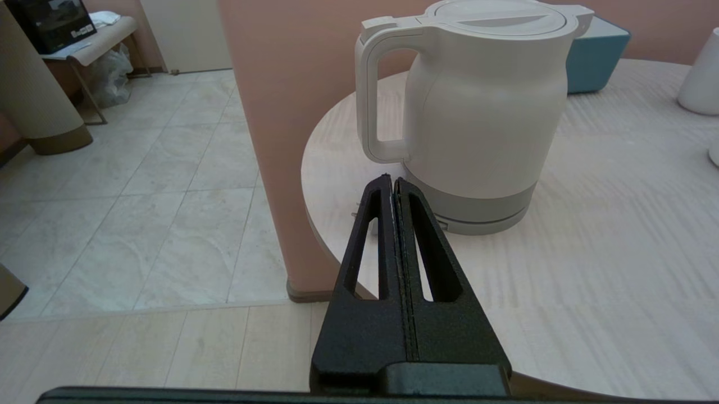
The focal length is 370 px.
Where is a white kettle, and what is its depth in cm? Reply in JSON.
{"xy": [483, 106], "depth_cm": 28.2}
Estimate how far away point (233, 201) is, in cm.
162.6
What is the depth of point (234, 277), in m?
1.317
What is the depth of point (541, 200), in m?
0.404
